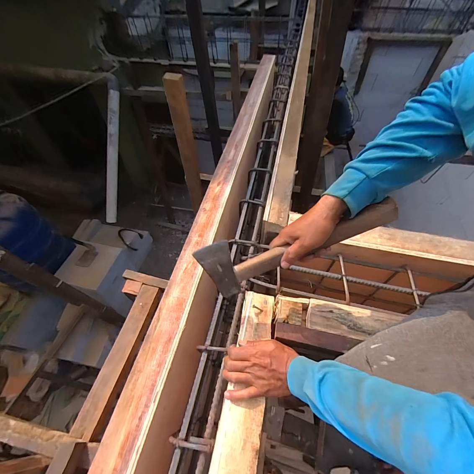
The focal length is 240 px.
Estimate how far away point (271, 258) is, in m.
0.403
